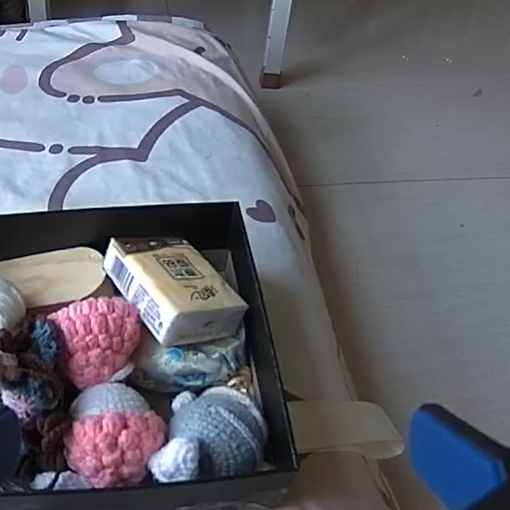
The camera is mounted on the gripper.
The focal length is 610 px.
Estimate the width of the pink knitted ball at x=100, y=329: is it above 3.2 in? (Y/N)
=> N
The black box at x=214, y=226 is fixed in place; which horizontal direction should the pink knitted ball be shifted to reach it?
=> right
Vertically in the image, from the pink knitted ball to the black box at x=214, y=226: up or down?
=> up
